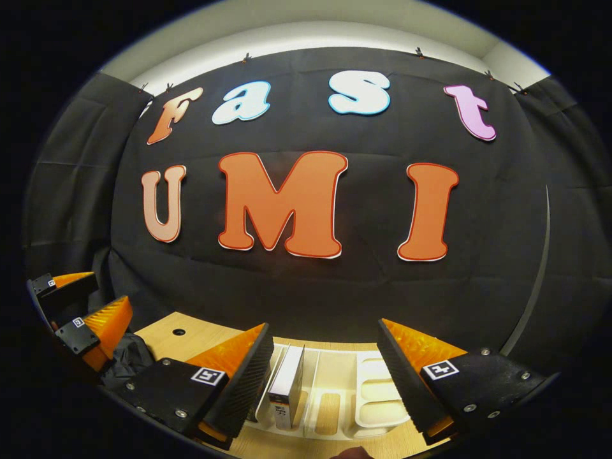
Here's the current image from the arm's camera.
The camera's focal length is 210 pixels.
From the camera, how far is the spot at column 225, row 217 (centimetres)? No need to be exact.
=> 55 centimetres
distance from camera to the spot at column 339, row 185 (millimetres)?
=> 478 millimetres
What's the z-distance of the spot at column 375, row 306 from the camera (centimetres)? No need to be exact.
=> 53 centimetres
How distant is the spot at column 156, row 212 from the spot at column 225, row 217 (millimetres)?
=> 324 millimetres
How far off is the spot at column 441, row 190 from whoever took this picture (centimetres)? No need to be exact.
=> 44 centimetres
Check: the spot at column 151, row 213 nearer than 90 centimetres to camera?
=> yes
